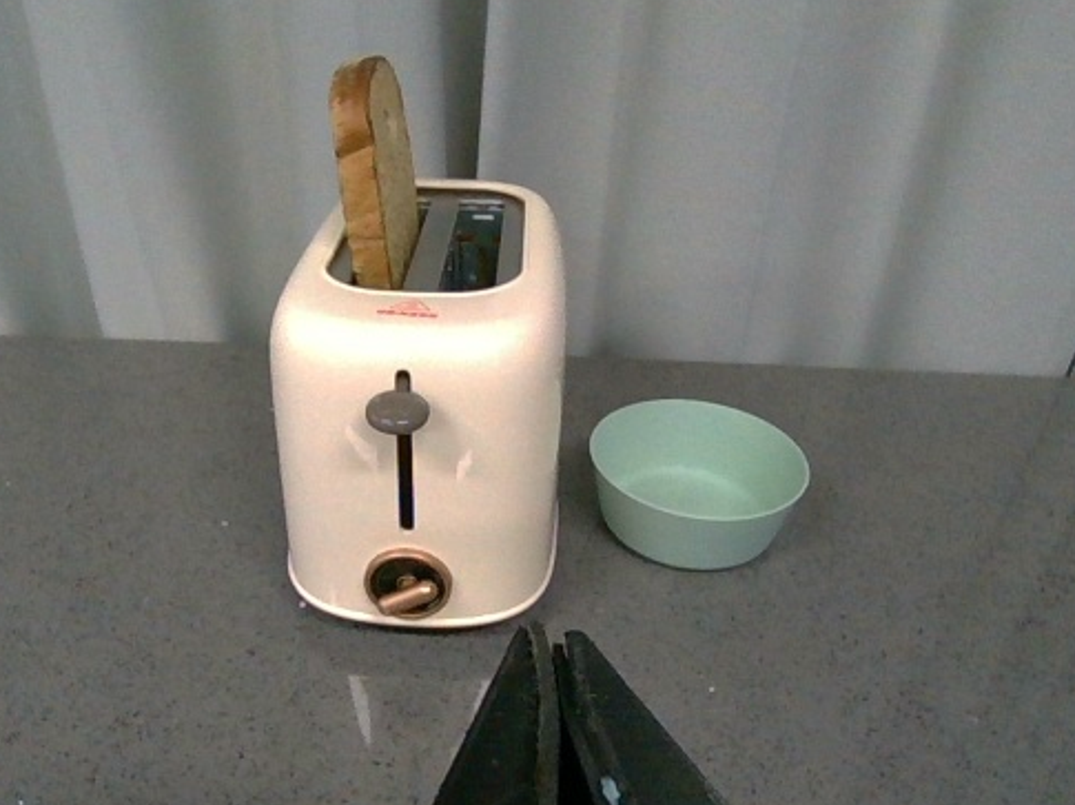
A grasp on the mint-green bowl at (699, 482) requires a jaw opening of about 4 inches.
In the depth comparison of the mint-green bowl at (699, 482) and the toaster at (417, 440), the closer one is the toaster.
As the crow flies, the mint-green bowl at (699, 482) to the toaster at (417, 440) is 9 inches.
